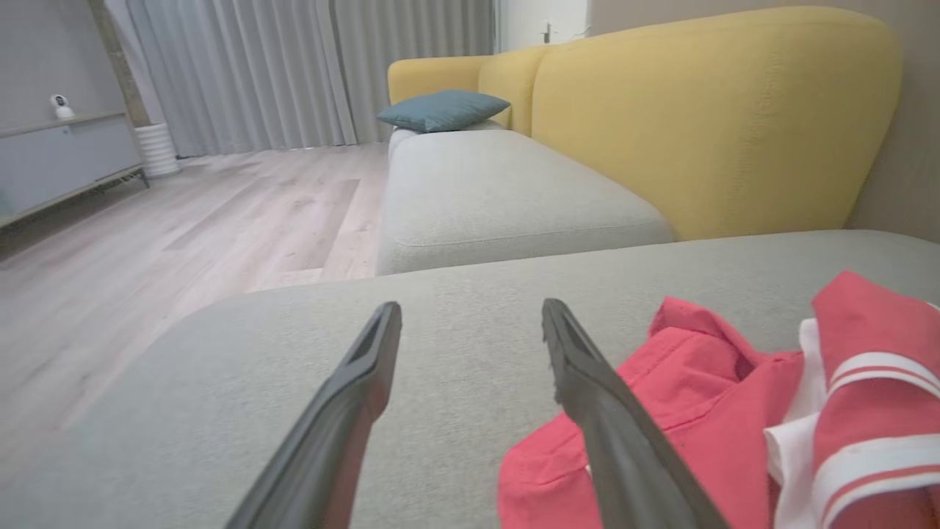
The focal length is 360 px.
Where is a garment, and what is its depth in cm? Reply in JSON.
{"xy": [687, 375], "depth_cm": 23.2}
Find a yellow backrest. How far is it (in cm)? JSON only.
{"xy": [725, 111], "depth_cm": 58.3}
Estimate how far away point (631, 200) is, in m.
0.733
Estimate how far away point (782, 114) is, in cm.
53.5
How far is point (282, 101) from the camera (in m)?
3.245
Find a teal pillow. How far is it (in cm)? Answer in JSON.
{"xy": [445, 111], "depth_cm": 159.8}
